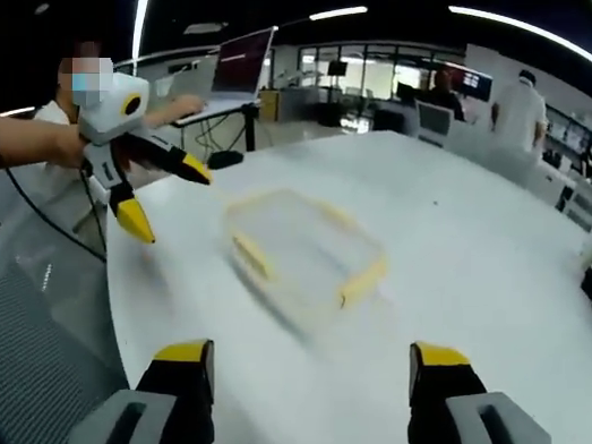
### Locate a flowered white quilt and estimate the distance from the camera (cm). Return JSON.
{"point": null, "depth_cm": null}

### Checking: how far is the spot at 288,177 from my camera right now in cm? Return JSON.
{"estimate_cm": 52.5}

### Locate the container and estimate the distance from the camera (cm). Return JSON.
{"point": [305, 248], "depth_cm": 32.4}

### Estimate the distance from the camera to the spot at 455,344. Give it in cm. Return JSON.
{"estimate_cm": 18.9}

